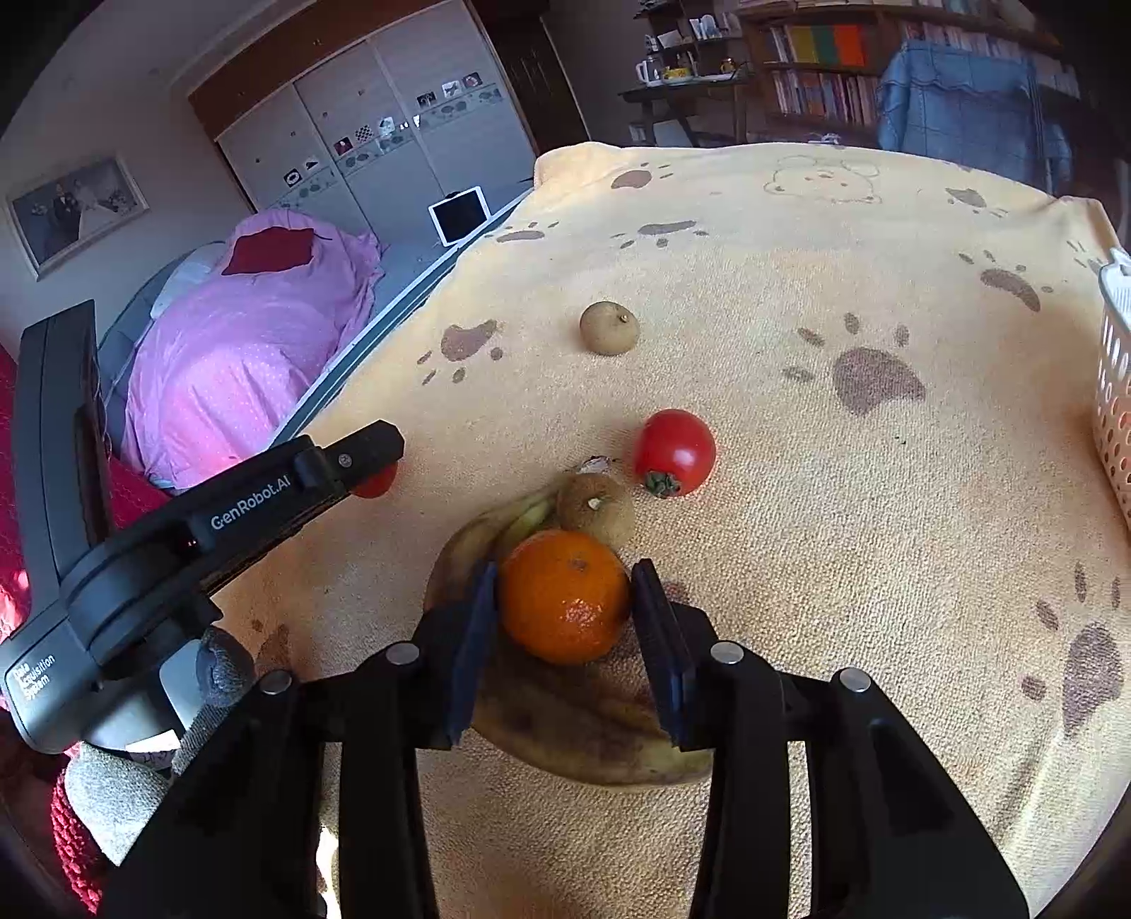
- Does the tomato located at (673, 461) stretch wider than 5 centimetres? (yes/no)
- no
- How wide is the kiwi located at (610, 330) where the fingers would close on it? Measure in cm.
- My estimate is 2.8 centimetres.
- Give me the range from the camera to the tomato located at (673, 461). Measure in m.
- It's about 0.136 metres away.
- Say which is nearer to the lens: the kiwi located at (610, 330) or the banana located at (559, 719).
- Should be the banana.
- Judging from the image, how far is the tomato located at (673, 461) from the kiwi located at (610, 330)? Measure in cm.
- My estimate is 8.6 centimetres.
